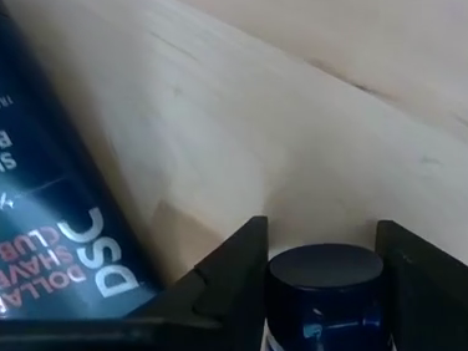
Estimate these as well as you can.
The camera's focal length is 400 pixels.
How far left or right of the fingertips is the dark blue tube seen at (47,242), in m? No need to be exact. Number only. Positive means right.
-0.07
